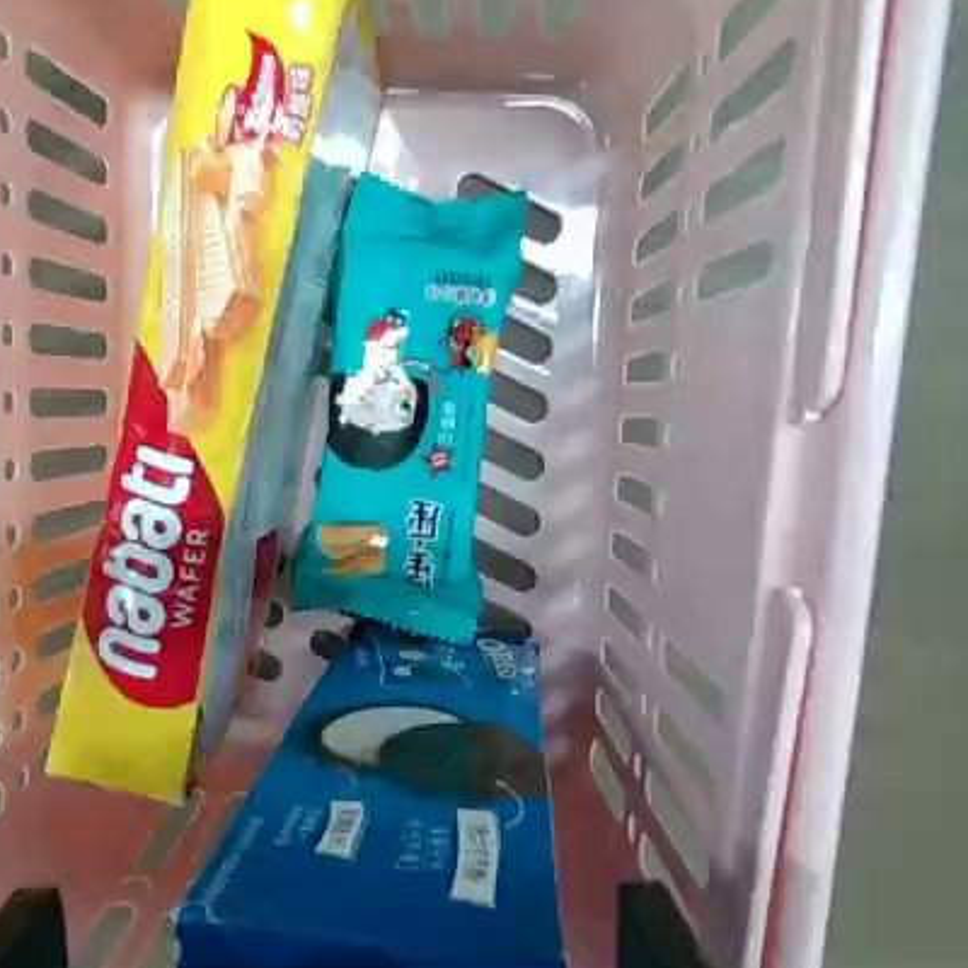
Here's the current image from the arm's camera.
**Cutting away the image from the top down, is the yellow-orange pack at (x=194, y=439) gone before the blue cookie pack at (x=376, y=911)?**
yes

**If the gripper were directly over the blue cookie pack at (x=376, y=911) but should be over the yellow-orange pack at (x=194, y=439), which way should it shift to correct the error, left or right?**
left

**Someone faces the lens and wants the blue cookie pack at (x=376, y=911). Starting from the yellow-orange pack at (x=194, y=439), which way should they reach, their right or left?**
left

